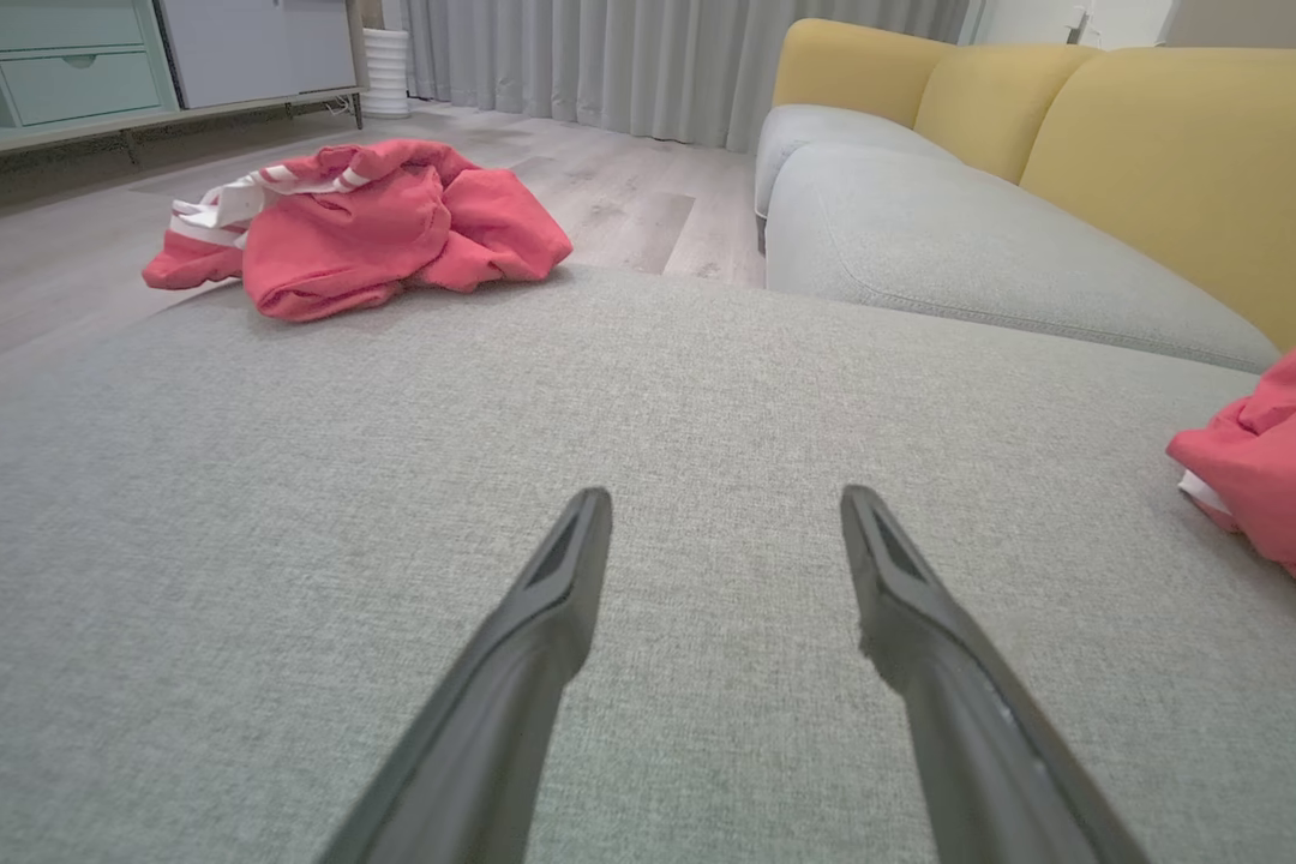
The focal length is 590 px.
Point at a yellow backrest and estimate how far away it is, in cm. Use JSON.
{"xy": [1284, 166], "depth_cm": 74.6}
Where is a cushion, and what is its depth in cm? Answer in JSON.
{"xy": [900, 232], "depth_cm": 72.1}
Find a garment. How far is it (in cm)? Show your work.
Location: (352, 223)
Opposite edges: (337, 147), (365, 306)
Size in the image = √((365 − 337)² + (306 − 147)²) = 161 px
Actual size ≈ 7.9 cm
Distance from the camera = focal length × actual size / size in the image = 590 × 7.9 / 161 = 29.0 cm
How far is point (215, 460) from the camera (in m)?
0.20
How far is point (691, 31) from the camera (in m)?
3.10
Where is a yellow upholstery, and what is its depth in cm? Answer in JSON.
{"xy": [996, 82], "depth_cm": 171.9}
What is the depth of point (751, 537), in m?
0.20
